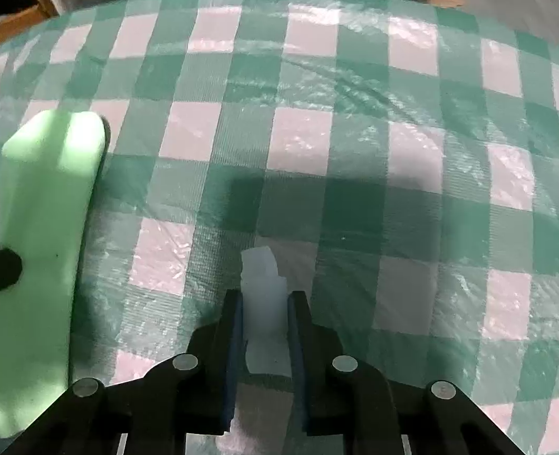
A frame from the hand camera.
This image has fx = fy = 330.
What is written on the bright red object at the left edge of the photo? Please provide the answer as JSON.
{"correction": "The object at the left edge is light green, not bright red.", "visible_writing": null}
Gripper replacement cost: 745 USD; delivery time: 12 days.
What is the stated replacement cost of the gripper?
745 USD
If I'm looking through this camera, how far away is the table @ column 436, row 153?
about 151 mm
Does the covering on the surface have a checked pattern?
Yes, it does.
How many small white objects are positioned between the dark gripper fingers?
There is one small white object between the gripper fingers.
